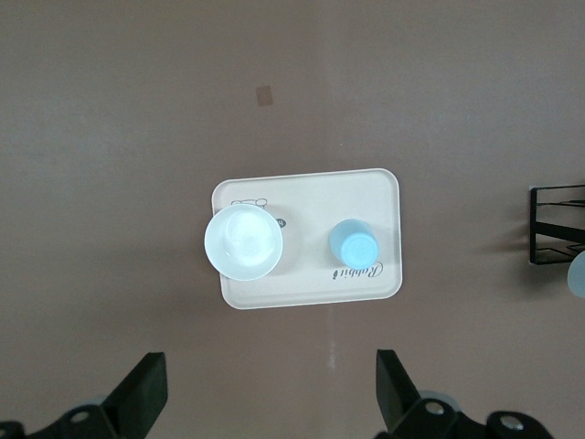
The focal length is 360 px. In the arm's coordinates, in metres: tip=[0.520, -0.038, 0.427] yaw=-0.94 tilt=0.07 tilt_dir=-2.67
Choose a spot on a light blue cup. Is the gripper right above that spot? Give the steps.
Light blue cup: at (352, 241)
Where the gripper would land: (292, 221)
Error right in the image ≈ 0.087 m
Error up in the image ≈ -0.019 m
Image right, in the arm's axes = (cos(yaw), sin(yaw)) = (cos(-0.94), sin(-0.94)) = (0.590, -0.808)
Image up, in the arm's axes = (-sin(yaw), cos(yaw)) = (0.808, 0.590)
Move = error right × image right + error up × image up = 0.087 × (0.590, -0.808) + (-0.019) × (0.808, 0.590) = (0.036, -0.082) m
Goal = tip + move = (0.520, -0.038) + (0.036, -0.082) = (0.556, -0.120) m
Length of the move = √(0.036² + (-0.082)²) = 0.090 m
Lined up (within 0.02 m)? 0.090 ≥ 0.02, so no
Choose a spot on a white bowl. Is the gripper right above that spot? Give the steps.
White bowl: at (242, 233)
Where the gripper would land: (292, 221)
Error right in the image ≈ -0.080 m
Error up in the image ≈ -0.017 m
Image right, in the arm's axes = (cos(yaw), sin(yaw)) = (cos(-0.94), sin(-0.94)) = (0.590, -0.808)
Image up, in the arm's axes = (-sin(yaw), cos(yaw)) = (0.808, 0.590)
Move = error right × image right + error up × image up = -0.080 × (0.590, -0.808) + (-0.017) × (0.808, 0.590) = (-0.061, 0.055) m
Goal = tip + move = (0.520, -0.038) + (-0.061, 0.055) = (0.459, 0.017) m
Length of the move = √((-0.061)² + 0.055²) = 0.082 m
Lined up (within 0.02 m)? 0.082 ≥ 0.02, so no
